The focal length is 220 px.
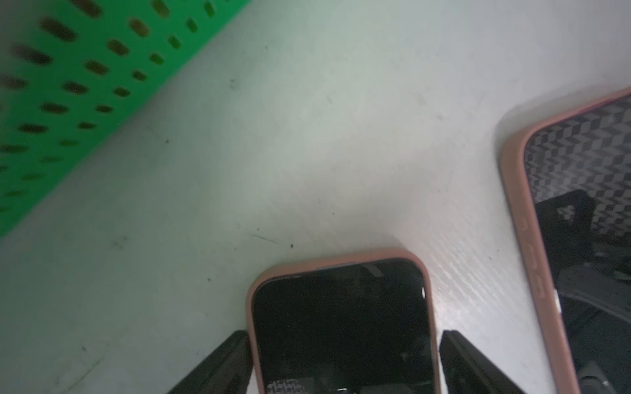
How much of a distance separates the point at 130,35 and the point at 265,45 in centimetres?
4.5

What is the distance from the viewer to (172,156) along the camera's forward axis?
94 mm

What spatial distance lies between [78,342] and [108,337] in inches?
0.50

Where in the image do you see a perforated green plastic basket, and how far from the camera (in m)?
[67,85], 0.067 m

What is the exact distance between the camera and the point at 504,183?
0.102 metres

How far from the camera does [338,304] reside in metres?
0.093

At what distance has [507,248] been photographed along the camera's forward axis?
0.103 m

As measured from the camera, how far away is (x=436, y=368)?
93 millimetres

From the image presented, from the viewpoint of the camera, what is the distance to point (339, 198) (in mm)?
99

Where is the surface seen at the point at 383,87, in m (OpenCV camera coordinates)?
(0.025, -0.048, 0.097)

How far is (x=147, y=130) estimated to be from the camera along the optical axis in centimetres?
9.3

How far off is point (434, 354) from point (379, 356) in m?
0.023

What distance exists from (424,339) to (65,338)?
15.5cm

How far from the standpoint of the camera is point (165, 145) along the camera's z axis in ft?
0.308

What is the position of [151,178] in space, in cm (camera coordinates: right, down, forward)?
(-7.5, -1.1, 9.4)

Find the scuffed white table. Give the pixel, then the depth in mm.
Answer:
(307, 136), 97 mm
